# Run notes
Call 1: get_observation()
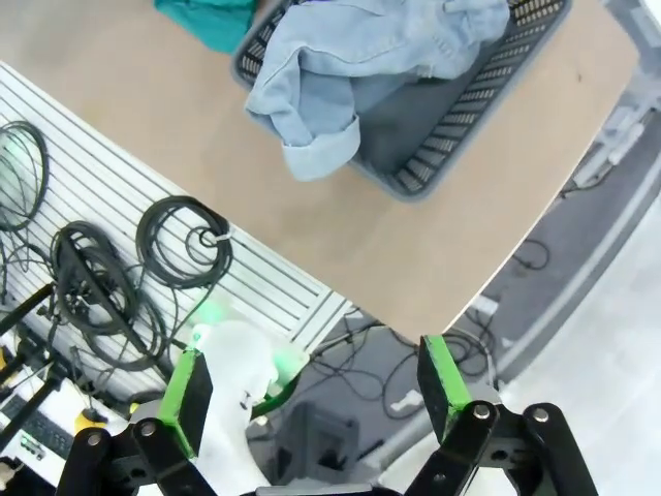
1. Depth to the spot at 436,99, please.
About 41.9 cm
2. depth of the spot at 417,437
About 166.9 cm
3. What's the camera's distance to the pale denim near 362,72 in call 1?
About 28.1 cm
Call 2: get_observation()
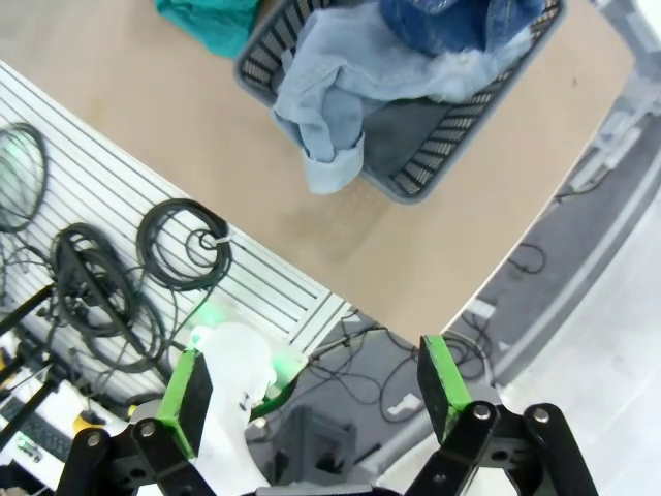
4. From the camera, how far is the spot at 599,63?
About 39.8 cm
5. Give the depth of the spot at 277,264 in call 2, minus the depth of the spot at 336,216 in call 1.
17.2 cm
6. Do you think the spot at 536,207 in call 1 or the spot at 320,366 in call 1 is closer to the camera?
The spot at 536,207 in call 1
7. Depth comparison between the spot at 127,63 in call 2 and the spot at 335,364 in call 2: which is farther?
The spot at 335,364 in call 2
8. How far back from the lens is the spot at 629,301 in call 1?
About 112.0 cm
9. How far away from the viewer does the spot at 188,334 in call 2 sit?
About 69.2 cm
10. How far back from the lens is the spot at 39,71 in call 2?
About 40.9 cm
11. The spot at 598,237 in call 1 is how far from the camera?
About 133.3 cm
